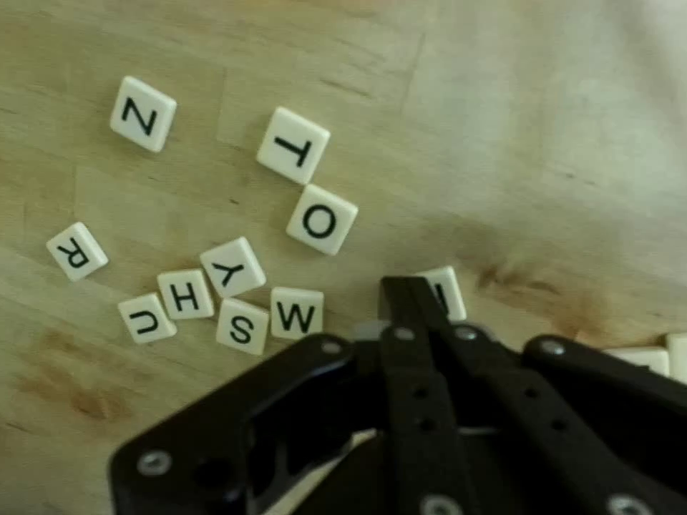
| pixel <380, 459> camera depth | 88 millimeters |
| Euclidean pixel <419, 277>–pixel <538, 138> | 52 millimeters |
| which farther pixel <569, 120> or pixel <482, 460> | Pixel <569, 120> |
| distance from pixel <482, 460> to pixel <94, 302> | 171 millimeters |
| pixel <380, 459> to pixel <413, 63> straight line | 111 millimeters |
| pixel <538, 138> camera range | 153 millimeters |
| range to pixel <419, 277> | 167 millimeters |
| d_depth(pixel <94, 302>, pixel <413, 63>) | 54 millimeters |
